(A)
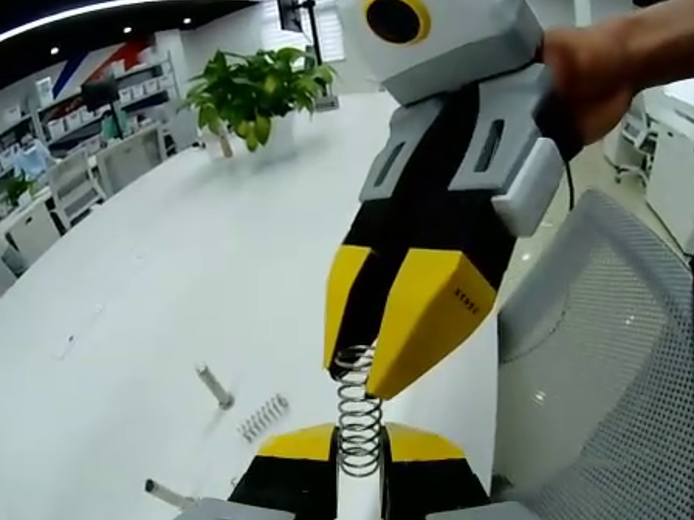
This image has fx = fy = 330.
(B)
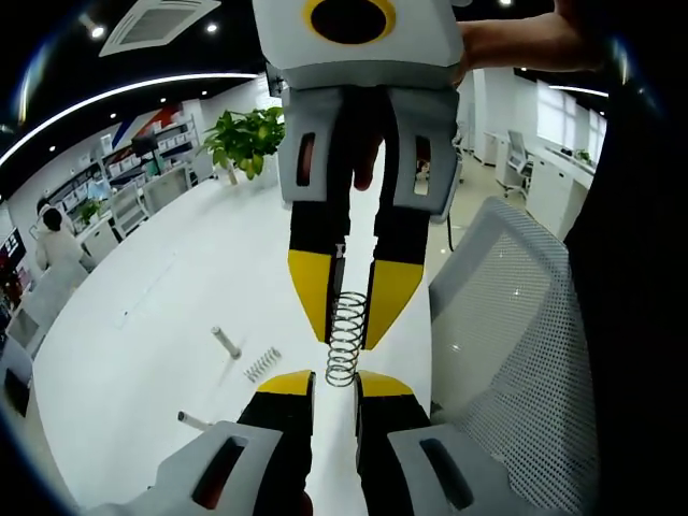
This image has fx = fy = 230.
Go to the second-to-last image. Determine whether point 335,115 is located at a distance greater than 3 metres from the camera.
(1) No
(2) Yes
1
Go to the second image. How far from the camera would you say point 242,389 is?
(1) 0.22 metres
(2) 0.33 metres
1
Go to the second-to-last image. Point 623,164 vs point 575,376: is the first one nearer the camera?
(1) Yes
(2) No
2
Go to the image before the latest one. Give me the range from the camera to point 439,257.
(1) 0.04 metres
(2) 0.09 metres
2
